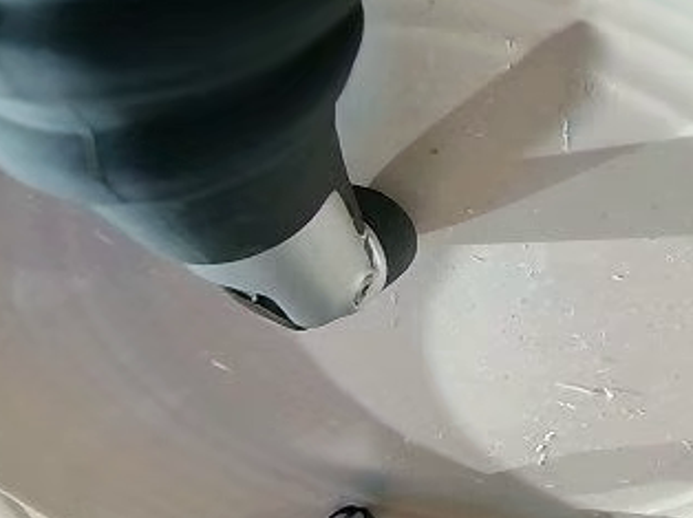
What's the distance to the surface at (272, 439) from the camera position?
175 mm
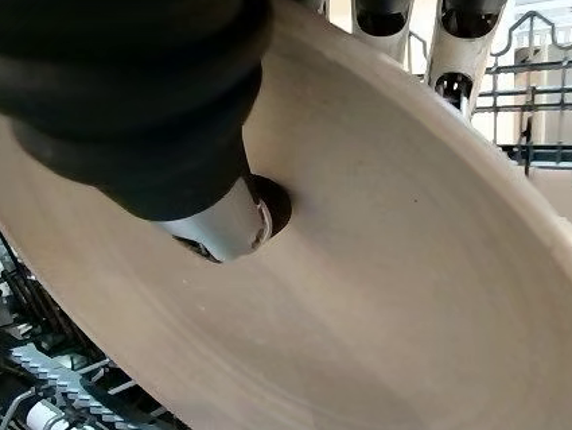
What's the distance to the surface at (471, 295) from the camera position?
92 mm
